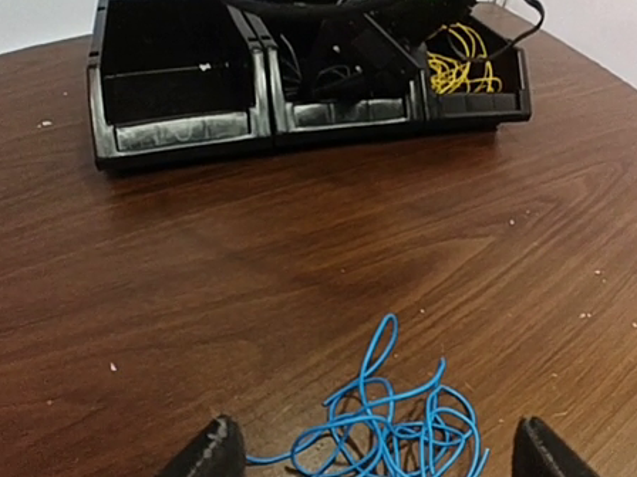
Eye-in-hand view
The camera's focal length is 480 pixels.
With view-space z negative in front of the camera, would the blue coil seen at (435, 440) or the yellow coil seen at (451, 74) have a z of greater magnitude? Answer the yellow coil seen at (451, 74) or the blue coil seen at (435, 440).
Answer:
The yellow coil.
If the photo is revealed on screen with an upward wipe, which of the yellow coil seen at (451, 74) or the blue coil seen at (435, 440) shows up first?
Answer:
The blue coil.
Relative to the blue coil seen at (435, 440), is steering to the left a move away from or toward it?
Answer:
Away from.
After mirroring the image left-to-right, which would appear higher, the blue coil seen at (435, 440) or the yellow coil seen at (451, 74)?
Answer:
The yellow coil.
